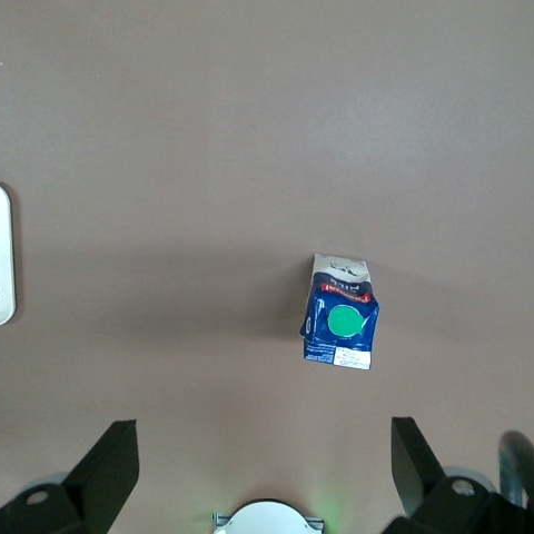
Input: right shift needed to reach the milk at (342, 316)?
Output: yes
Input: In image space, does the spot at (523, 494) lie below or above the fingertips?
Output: below
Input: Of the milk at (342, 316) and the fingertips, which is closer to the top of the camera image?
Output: the milk at (342, 316)
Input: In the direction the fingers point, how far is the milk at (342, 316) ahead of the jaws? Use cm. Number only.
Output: 27.2
